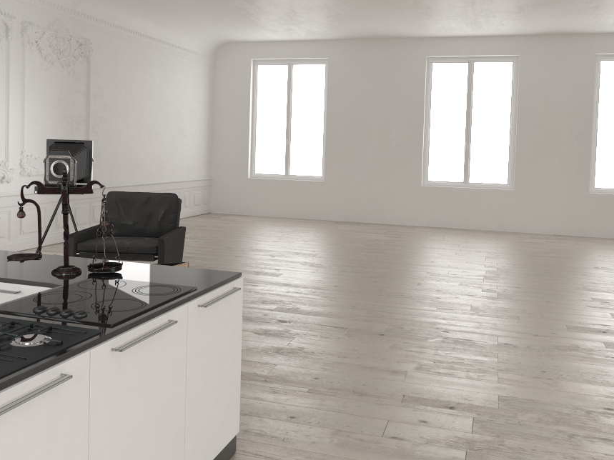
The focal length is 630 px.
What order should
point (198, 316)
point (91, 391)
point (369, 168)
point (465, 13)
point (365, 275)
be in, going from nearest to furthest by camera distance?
point (91, 391)
point (198, 316)
point (365, 275)
point (465, 13)
point (369, 168)

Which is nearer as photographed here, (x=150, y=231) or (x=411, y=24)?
(x=150, y=231)

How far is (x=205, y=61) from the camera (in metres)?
13.4

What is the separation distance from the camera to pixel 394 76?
41.9 feet

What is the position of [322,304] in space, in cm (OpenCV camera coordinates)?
(15, 71, 618)

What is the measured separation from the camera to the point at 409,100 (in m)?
12.7

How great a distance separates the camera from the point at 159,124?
466 inches

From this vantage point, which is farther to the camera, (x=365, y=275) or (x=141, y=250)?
(x=365, y=275)

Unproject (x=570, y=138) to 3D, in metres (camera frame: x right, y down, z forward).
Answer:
(5.00, -1.75, 11.98)

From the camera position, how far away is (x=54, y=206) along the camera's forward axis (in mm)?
9167

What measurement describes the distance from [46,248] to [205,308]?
6.90m

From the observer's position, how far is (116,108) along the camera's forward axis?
1043cm

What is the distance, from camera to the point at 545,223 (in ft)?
40.3

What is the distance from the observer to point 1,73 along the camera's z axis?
7940mm

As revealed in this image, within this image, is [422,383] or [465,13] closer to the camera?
[422,383]

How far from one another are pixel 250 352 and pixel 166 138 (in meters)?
8.24

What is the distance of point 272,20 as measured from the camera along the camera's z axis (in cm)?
1117

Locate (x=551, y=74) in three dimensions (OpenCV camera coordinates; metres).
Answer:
(4.67, -2.97, 11.93)

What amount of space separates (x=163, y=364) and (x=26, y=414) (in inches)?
28.4

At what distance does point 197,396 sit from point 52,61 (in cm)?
757

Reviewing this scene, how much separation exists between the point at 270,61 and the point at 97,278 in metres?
11.5

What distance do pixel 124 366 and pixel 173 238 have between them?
14.7ft

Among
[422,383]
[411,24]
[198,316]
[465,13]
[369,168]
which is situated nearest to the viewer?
[198,316]
